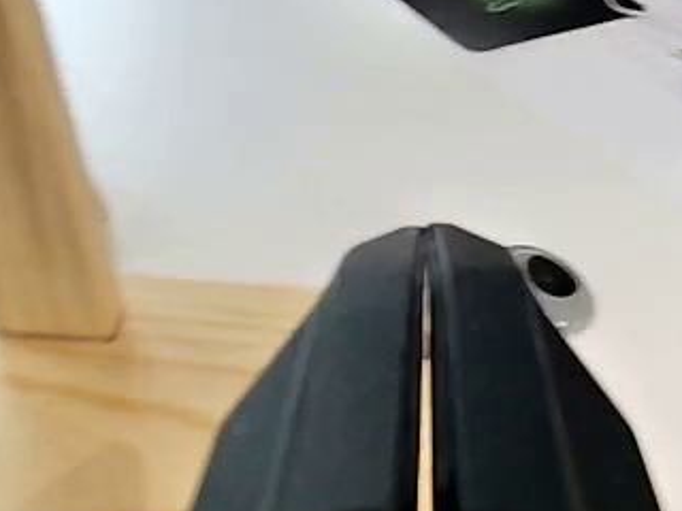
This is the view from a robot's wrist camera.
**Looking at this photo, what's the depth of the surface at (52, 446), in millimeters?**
206 mm

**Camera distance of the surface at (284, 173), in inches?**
13.4 in

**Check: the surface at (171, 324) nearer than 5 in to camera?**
no

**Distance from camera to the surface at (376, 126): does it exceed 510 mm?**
no

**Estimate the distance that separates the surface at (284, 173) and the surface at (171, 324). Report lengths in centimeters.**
12.6 cm

